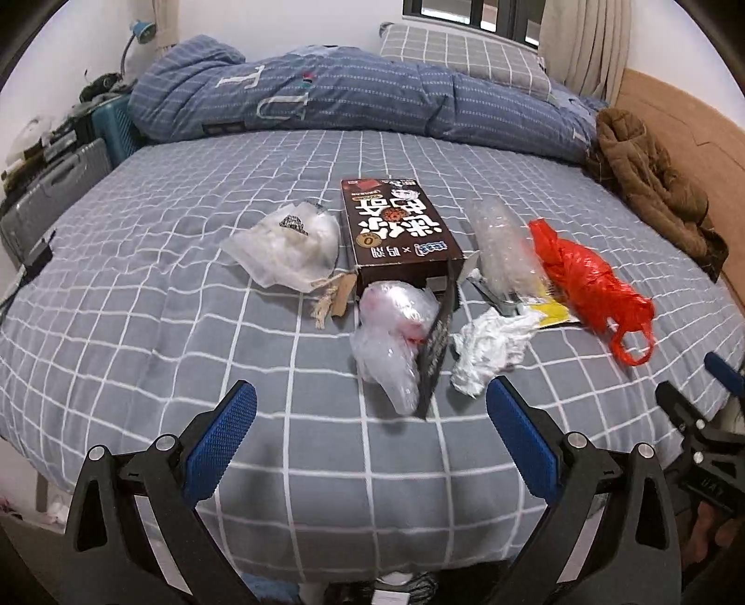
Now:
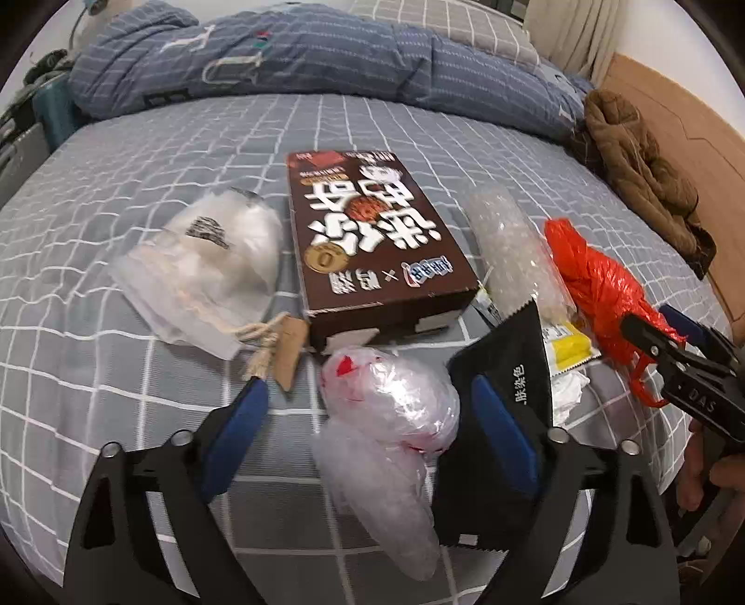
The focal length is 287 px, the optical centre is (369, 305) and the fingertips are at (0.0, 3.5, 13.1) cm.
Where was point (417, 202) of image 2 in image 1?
[428, 211]
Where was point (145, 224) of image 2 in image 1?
[233, 224]
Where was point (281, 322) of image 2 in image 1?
[339, 278]
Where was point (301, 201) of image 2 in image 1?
[353, 210]
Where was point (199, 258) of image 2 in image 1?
[285, 240]
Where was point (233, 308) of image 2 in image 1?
[308, 273]
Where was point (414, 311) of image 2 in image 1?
[422, 273]
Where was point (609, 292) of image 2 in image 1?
[576, 268]
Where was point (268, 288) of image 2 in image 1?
[330, 264]
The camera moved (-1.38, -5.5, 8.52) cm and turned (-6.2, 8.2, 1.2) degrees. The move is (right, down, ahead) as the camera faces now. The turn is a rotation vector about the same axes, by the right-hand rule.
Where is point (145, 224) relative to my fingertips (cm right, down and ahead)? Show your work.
Same point in image 1: (233, 224)
Lens distortion: too large to triangulate
Depth ~ 18.7 cm
Right of the camera ~ -19.7 cm
Down from the camera ~ -7.2 cm
Offset = (right, down, depth) - fingertips = (-19.7, -7.2, 18.7) - (0.0, 3.5, 13.1) = (-19.7, -10.7, 5.6) cm
Is that point where the fingertips would close? no
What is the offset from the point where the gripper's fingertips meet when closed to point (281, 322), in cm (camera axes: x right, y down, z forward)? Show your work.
Same point in image 1: (339, 278)
Lens distortion: small
Corrected for the turn = (339, 278) rotated by (6.2, -8.2, -1.2) degrees = (295, 246)
Shift in y = 246 - 322 = -76 px
Pixels from centre = 246 - 305 = -59 px
Depth = (focal length * move down - pixels from centre * move ahead) / shift = (287 * (-5.5) - (-59) * 8.52) / (-76) = (-1578.5 - (-502.68)) / (-76) = -1075.82 / (-76) = 14.2 cm
Right of the camera ~ -4.5 cm
Down from the camera ~ 0.8 cm
Offset = (right, down, depth) - fingertips = (-4.5, 0.8, 14.2) - (0.0, 3.5, 13.1) = (-4.5, -2.7, 1.1) cm
Is that point where the fingertips would close? no
